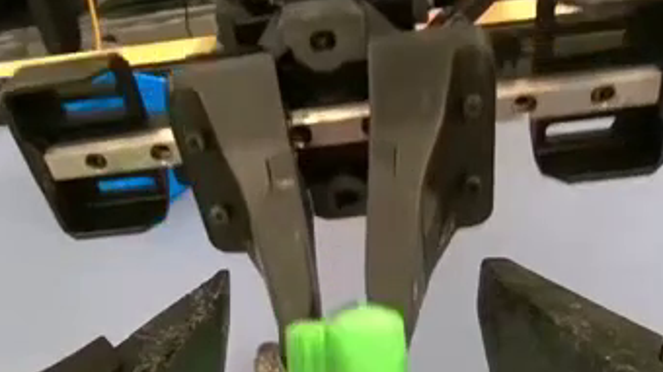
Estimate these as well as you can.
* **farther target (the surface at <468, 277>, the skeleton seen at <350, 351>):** surface at <468, 277>
